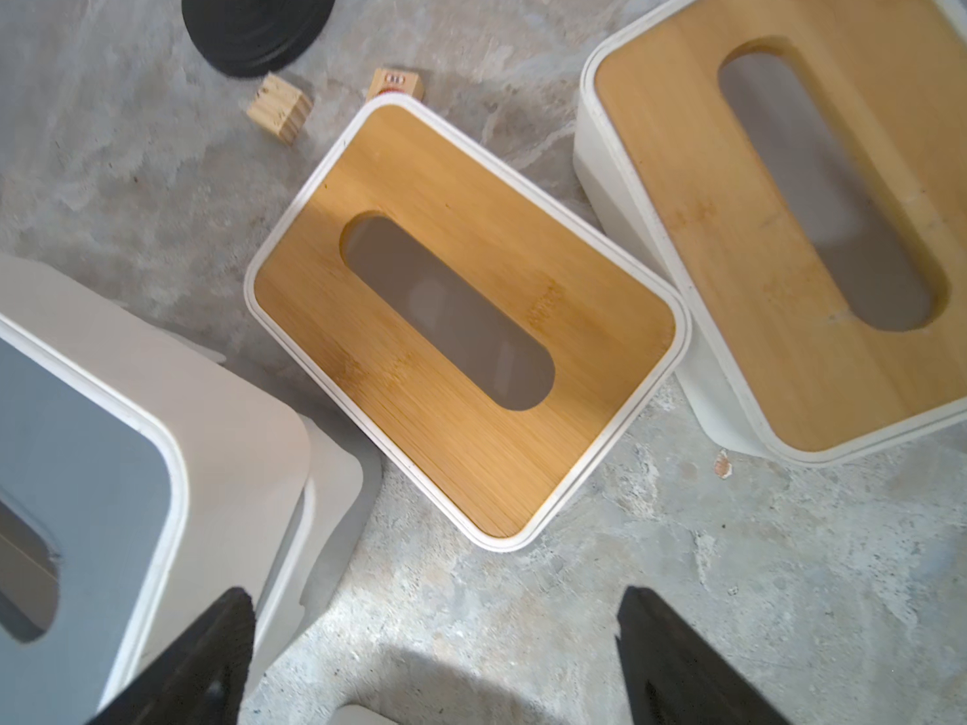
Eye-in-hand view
- Not the length, the width: how wide is the small wooden cube at column 278, row 109? (in millimetres) Number only.
= 35
